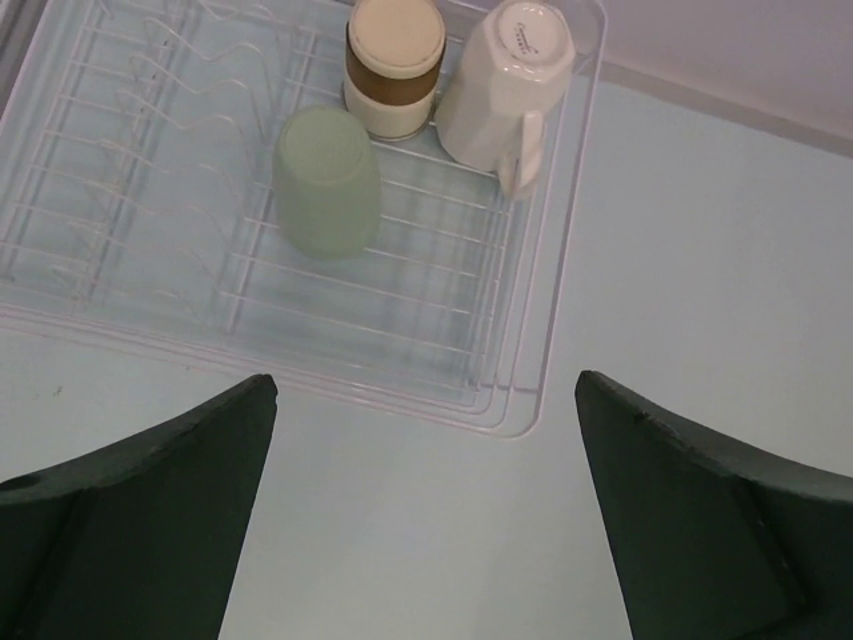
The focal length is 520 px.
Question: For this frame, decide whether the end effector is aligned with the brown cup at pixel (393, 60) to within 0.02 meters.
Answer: no

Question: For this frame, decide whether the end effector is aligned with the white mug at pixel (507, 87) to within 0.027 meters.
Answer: no

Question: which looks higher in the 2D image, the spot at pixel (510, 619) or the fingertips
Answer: the fingertips

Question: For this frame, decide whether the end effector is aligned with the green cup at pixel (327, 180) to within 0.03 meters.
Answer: no

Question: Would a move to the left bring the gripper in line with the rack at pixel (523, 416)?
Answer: no

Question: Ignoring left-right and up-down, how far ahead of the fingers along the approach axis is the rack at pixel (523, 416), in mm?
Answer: roughly 130 millimeters

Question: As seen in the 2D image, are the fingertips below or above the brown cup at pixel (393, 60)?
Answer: below

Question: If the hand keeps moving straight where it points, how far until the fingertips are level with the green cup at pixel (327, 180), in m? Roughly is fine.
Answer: roughly 0.17 meters

